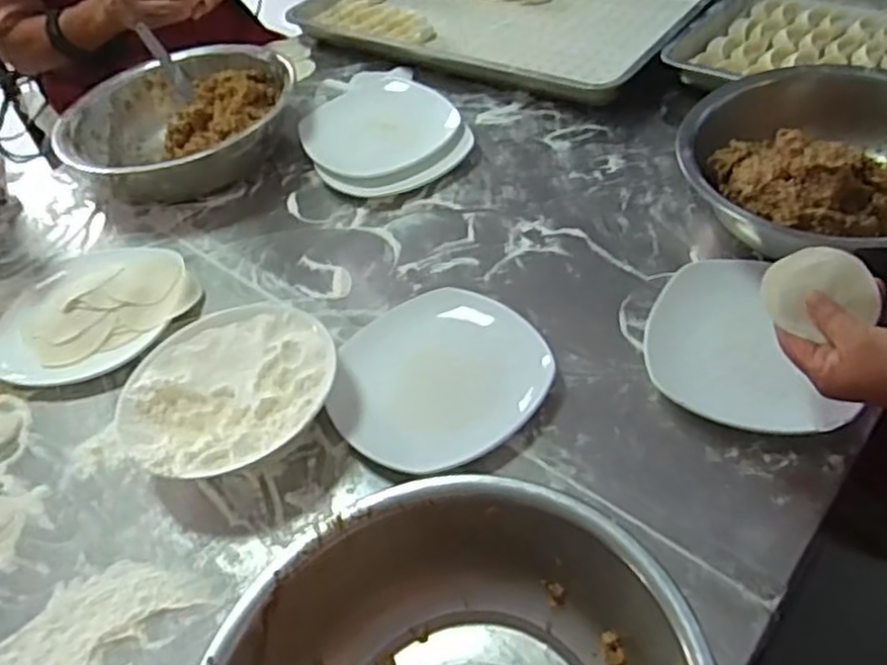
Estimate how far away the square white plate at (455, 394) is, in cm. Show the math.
Edges: (349, 446), (531, 324)
Physical span ≈ 18.9 cm
Span in pixels = √((531 - 349)² + (446 - 324)²) = 219 px
Focal length ≈ 770 px
Distance from the camera = focal length × physical span / span in pixels = 770 × 18.9 / 219 = 66.5 cm
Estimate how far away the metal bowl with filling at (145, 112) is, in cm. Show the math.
Edges: (59, 163), (293, 67)
Physical span ≈ 32.1 cm
Span in pixels = √((293 - 59)² + (163 - 67)²) = 253 px
Distance from the camera = focal length × physical span / span in pixels = 770 × 32.1 / 253 = 97.7 cm
